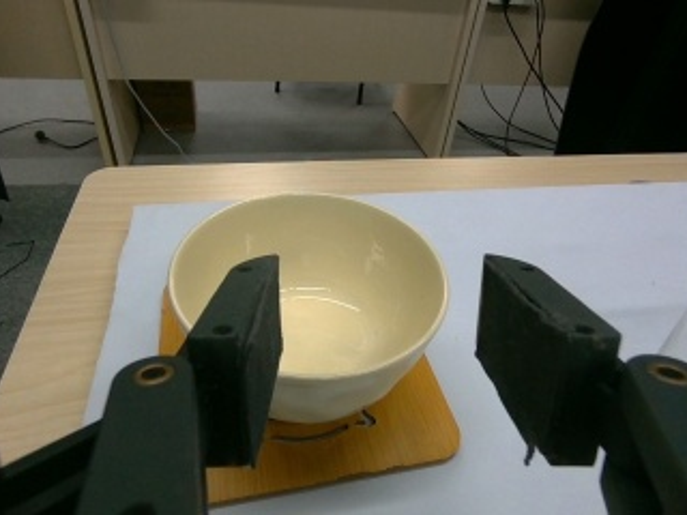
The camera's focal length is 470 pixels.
between the bowl located at (x=310, y=295) and pixel (x=1, y=256) which is further from camera Pixel (x=1, y=256).
Report the depth value at pixel (x=3, y=204). Answer in m. Looks like 1.42 m.
At what distance from the camera does pixel (x=539, y=387) appear (m)? It's 0.08 m away.
depth of pixel (x=683, y=447)
Answer in m. That's 0.05 m.
